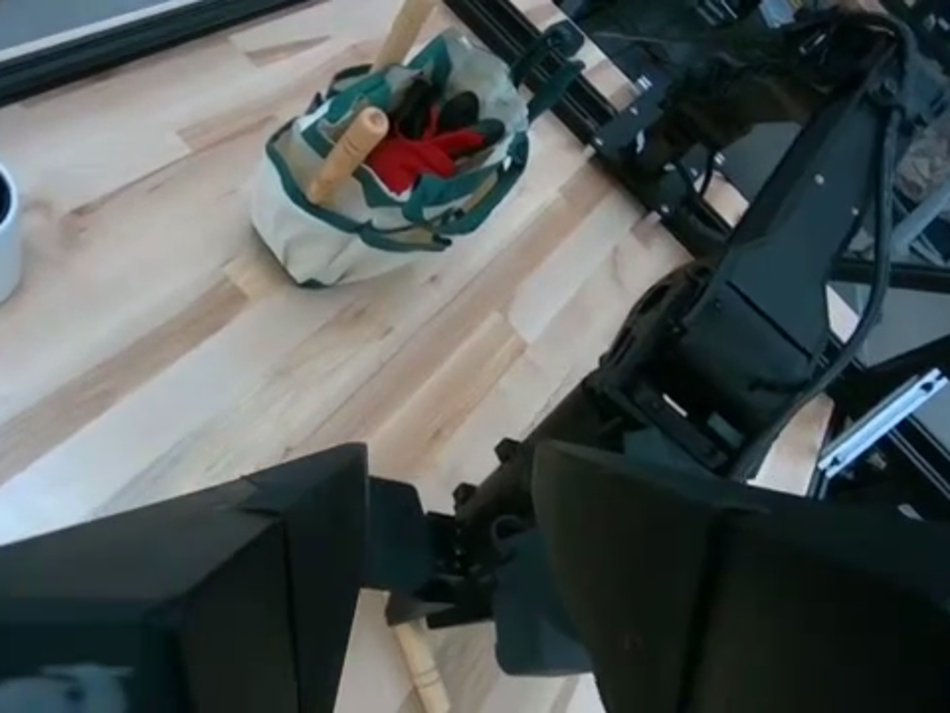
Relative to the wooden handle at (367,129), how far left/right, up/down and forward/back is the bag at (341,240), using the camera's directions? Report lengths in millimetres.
left 22 millimetres, down 39 millimetres, forward 99 millimetres
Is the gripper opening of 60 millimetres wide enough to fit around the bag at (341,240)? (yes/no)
no
